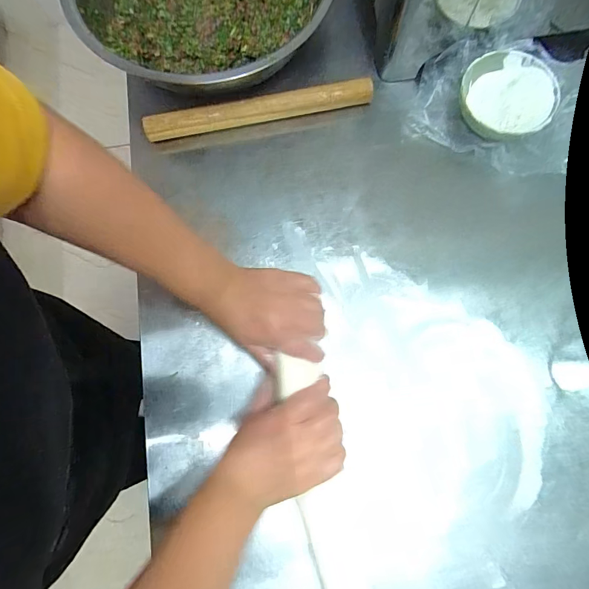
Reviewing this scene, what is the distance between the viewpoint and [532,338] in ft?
1.42

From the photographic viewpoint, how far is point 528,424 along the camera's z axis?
0.41m

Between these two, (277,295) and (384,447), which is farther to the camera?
(384,447)

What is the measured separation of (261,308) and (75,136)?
209 millimetres

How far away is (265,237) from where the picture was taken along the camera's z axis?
0.47 metres

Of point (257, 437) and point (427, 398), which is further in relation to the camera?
point (427, 398)

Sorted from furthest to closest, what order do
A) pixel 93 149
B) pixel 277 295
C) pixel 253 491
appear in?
pixel 277 295
pixel 253 491
pixel 93 149

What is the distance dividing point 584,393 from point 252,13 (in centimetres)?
59.5

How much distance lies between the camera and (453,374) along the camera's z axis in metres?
0.44

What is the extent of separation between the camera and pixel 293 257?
46.4 cm

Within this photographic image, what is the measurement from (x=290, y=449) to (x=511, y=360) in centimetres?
27.8

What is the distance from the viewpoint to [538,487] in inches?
15.62

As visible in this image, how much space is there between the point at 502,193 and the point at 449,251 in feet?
0.35

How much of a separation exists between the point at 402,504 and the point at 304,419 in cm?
16.4

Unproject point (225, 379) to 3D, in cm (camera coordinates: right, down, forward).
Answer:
(-8.0, 9.9, 43.3)

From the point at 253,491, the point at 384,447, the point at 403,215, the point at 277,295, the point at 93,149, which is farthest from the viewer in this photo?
the point at 403,215

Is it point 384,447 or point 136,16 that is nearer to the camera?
point 384,447

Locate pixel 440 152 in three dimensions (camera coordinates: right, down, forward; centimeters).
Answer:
(19.4, -18.8, 49.5)

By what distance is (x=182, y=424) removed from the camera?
1.382 ft

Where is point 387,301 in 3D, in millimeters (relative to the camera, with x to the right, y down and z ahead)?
(113, 8, 453)

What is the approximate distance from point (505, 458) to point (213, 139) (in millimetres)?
533

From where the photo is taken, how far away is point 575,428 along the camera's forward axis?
41.7 cm

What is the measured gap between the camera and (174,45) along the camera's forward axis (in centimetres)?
46.9
